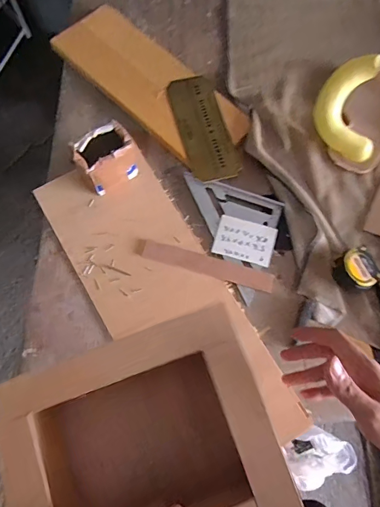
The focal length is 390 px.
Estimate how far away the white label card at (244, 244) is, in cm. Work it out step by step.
Edge pixels: (216, 233), (273, 249)
Physical size: about 10.1 cm
Size in pixels = sqrt((273 - 216)^2 + (249 - 233)^2) = 59 px
Distance = focal length * physical size / size in pixels = 390 * 10.1 / 59 = 66.8 cm
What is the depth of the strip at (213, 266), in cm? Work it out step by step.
Edge pixels: (135, 246), (273, 284)
Physical size: about 23.6 cm
Size in pixels = sqrt((273 - 135)^2 + (284 - 246)^2) = 143 px
Distance = focal length * physical size / size in pixels = 390 * 23.6 / 143 = 64.4 cm
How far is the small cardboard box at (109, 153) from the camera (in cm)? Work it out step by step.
Edge pixels: (79, 173), (134, 142)
Physical size: about 10.4 cm
Size in pixels = sqrt((134 - 79)^2 + (173 - 142)^2) = 63 px
Distance = focal length * physical size / size in pixels = 390 * 10.4 / 63 = 64.4 cm
